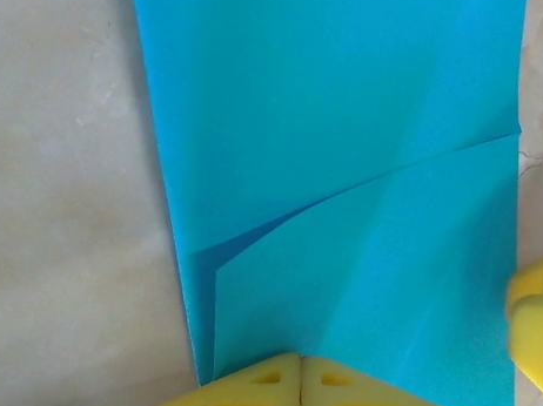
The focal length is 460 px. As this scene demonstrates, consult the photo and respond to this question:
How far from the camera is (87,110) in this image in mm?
67

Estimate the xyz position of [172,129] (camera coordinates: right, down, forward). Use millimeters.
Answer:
(-15, -11, 74)

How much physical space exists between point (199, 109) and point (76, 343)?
0.041 meters

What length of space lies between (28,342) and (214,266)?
0.098ft

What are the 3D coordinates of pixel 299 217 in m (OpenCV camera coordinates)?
(0.005, 0.003, 0.089)

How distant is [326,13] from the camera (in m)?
0.085

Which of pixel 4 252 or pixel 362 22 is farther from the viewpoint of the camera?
pixel 362 22

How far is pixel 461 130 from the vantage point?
0.109m

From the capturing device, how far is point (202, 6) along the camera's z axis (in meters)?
0.073

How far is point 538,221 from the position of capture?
134mm

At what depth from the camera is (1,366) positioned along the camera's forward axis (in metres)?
0.067

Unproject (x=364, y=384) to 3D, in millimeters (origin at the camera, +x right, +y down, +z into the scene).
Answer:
(16, 31, 77)

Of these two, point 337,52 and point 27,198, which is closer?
point 27,198

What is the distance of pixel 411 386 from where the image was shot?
115 millimetres

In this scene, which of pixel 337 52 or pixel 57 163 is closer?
pixel 57 163

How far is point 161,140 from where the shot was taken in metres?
0.073

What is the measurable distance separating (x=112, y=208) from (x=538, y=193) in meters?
0.119

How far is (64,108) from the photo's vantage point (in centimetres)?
6.6

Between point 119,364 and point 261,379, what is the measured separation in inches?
0.95

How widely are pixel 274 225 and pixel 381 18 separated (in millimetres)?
46

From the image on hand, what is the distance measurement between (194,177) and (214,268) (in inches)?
0.64
